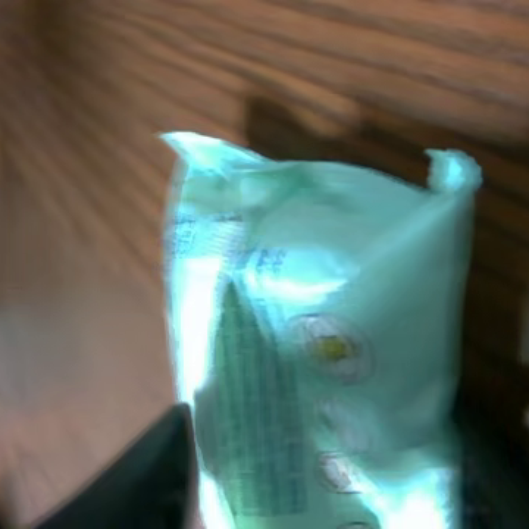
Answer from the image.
### Please state the horizontal and vertical adjustment that aligns the gripper's axis with the packet @ (328, 366). I need it in centimeters.
0.3 to the right; 2.4 up

